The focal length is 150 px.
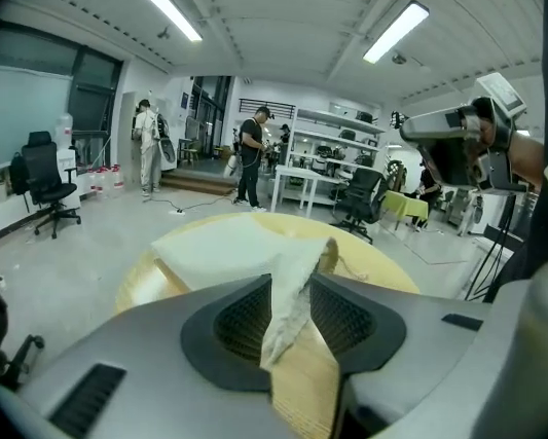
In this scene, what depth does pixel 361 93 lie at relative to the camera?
2688 mm

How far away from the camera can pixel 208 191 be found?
313.0 cm

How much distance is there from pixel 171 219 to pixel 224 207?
880 mm

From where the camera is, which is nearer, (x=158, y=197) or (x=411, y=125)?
(x=411, y=125)

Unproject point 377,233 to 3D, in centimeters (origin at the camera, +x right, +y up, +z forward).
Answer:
(171.7, -27.8, 227.9)

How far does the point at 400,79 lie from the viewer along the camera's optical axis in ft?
5.90

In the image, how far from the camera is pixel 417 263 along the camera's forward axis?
5.102ft

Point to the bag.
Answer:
(290, 297)

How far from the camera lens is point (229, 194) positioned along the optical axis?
321.8 centimetres

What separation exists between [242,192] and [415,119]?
2796 mm

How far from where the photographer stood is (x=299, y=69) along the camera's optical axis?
2.59 metres

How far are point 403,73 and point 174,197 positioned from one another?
16.136ft

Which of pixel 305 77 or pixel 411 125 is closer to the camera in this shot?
pixel 411 125

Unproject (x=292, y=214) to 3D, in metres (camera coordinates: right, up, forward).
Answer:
(0.326, 0.089, 2.740)

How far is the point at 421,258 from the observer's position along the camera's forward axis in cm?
166.4

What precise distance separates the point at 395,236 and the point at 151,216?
148.63 inches

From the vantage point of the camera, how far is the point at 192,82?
3.65 metres

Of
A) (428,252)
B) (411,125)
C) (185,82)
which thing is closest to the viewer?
(411,125)
